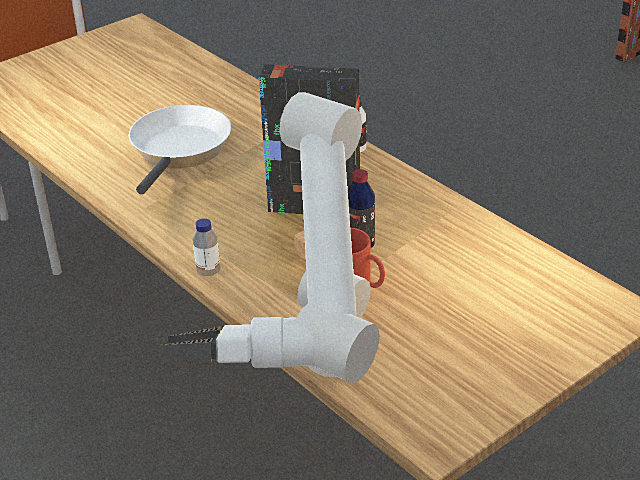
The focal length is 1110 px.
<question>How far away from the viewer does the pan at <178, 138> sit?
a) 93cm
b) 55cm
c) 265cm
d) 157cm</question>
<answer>c</answer>
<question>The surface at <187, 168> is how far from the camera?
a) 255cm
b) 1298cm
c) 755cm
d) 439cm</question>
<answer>a</answer>
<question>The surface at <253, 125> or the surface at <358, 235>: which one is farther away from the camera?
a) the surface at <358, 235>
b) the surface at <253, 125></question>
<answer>b</answer>
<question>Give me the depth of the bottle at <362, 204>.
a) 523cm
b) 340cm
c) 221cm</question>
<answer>c</answer>
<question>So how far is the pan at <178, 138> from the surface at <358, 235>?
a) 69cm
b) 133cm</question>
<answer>a</answer>
